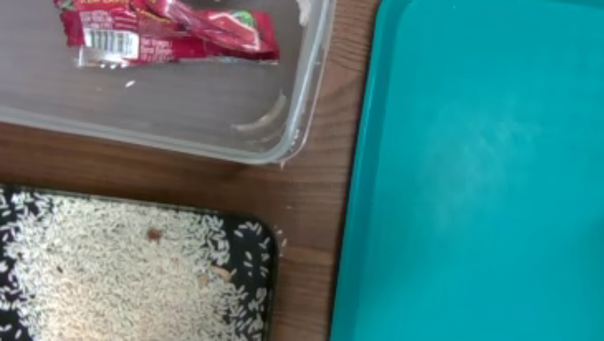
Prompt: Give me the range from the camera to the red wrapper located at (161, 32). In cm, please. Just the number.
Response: 35.4

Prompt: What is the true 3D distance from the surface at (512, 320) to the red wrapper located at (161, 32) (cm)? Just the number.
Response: 30.1

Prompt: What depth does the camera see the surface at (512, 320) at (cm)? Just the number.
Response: 35.6

